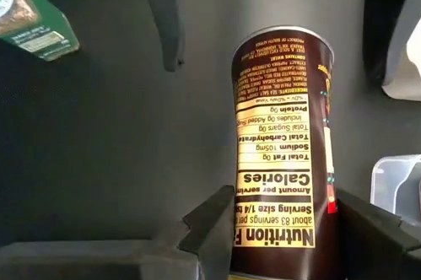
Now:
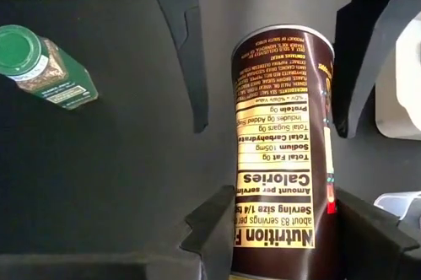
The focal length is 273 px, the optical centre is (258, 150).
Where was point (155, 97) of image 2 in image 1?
[143, 49]
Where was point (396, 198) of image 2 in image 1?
[397, 162]
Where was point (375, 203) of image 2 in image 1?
[376, 167]
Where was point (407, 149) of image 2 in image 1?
[411, 111]
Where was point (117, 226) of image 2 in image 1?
[108, 186]
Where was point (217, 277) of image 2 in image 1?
on the gripper
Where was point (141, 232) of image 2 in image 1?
[133, 193]
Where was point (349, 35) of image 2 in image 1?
moved
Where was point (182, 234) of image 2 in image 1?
on the gripper
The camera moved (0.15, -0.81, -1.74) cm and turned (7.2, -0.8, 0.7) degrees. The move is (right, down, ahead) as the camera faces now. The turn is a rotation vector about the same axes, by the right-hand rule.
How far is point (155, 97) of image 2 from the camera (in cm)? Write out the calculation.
Match in image 1: (143, 49)
Lens distortion: small
Corrected for the turn = (143, 49) rotated by (-7.2, 0.8, -0.7) degrees = (151, 88)
Shift in y = 88 − 97 = -9 px, too small to triangulate
Depth ≈ 34.8 cm
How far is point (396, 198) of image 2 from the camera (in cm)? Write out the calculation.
Match in image 1: (397, 162)
Lens distortion: small
Corrected for the turn = (397, 162) rotated by (-7.2, 0.8, -0.7) degrees = (404, 195)
Shift in x = 404 − 396 = 8 px, too small to triangulate
Depth ≈ 33.0 cm
